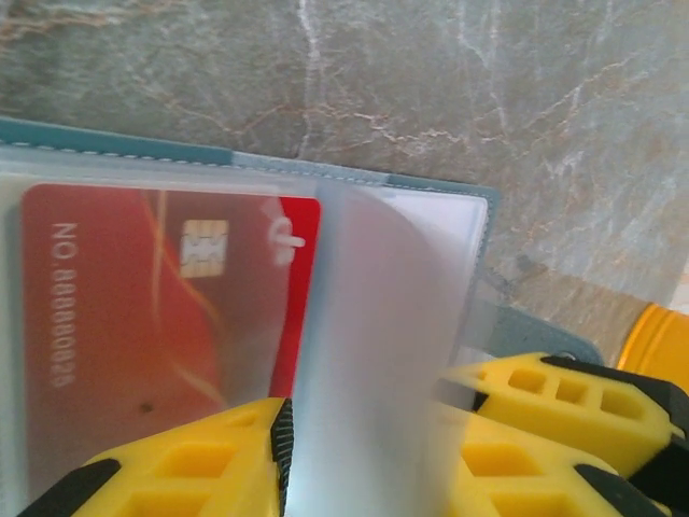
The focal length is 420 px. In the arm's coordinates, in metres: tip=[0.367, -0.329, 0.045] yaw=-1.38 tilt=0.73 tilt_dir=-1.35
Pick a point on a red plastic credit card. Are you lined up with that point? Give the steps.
Red plastic credit card: at (141, 312)
Going straight down, the gripper lands at: (290, 371)
Error right in the image ~ -0.031 m
Error up in the image ~ 0.031 m
Image right, in the arm's axes = (cos(yaw), sin(yaw)) = (cos(-1.38), sin(-1.38)) = (0.190, -0.982)
Image up, in the arm's axes = (-sin(yaw), cos(yaw)) = (0.982, 0.190)
Move = error right * image right + error up * image up = -0.031 * (0.190, -0.982) + 0.031 * (0.982, 0.190) = (0.025, 0.036) m
New position = tip + move = (0.367, -0.329) + (0.025, 0.036) = (0.392, -0.293) m
Length of the move = sqrt(0.025**2 + 0.036**2) = 0.044 m
Lined up (within 0.02 m)? 0.044 >= 0.02, so no
